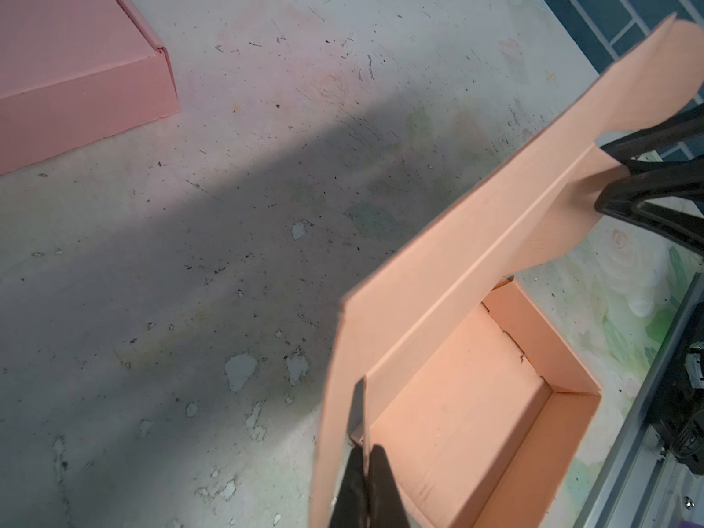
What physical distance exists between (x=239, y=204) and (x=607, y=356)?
37.2 cm

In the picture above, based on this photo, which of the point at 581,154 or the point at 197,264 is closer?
the point at 581,154

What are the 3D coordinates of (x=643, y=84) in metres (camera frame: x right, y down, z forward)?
(0.116, -0.066, 0.118)

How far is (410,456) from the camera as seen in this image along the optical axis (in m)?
0.196

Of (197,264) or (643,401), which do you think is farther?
(643,401)

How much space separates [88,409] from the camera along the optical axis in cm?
16.1

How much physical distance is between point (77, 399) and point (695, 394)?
52.9 centimetres

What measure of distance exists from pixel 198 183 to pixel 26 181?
9.1 centimetres

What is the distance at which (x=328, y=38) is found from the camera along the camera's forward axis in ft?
1.011

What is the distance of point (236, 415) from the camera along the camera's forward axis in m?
0.179

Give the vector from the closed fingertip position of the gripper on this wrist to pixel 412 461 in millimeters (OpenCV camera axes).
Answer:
(39, 71, 106)

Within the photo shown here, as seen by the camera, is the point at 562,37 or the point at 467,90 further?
the point at 562,37

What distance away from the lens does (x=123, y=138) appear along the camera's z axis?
217 millimetres

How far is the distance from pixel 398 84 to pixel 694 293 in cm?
44.9

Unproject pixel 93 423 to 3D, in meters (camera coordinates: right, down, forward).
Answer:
(-0.140, 0.080, 0.160)

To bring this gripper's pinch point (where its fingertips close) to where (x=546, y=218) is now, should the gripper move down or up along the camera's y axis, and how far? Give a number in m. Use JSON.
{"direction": "up", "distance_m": 0.079}

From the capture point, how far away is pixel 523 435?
0.226m

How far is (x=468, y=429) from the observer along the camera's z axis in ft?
0.702

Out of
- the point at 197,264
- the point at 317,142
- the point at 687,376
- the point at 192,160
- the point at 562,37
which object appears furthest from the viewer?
the point at 562,37

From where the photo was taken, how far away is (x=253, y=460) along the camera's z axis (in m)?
0.173

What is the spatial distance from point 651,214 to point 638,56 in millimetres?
70

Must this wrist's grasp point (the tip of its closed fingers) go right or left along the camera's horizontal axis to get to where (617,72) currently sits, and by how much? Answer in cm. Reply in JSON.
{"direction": "right", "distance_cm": 8.5}

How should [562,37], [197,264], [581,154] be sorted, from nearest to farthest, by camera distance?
[581,154] → [197,264] → [562,37]

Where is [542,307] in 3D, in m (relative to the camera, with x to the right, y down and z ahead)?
(0.187, 0.041, 0.278)

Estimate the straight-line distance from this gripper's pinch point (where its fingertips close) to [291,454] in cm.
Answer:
11.2

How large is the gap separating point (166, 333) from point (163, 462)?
0.067 m

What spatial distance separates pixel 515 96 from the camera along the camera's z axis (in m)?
0.376
